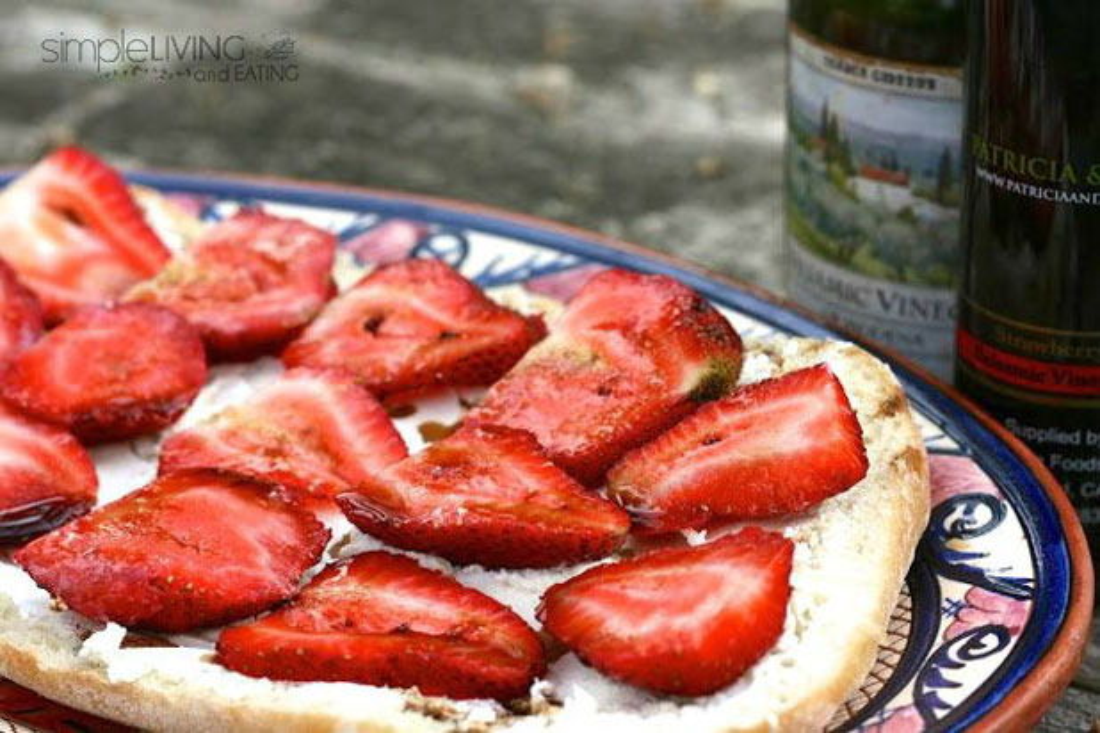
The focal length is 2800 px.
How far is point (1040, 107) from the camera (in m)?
0.350
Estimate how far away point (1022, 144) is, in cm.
35.2
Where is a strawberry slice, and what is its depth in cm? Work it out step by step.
Location: (388, 634)
Endpoints: (225, 630), (541, 644)
Size in pixels = sqrt((541 - 225)^2 + (644 - 630)^2) = 316 px
Real size ≈ 3.6 cm
Distance = focal length * real size / size in pixels = 2800 * 3.6 / 316 = 31.9 cm
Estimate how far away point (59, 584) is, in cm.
33.0
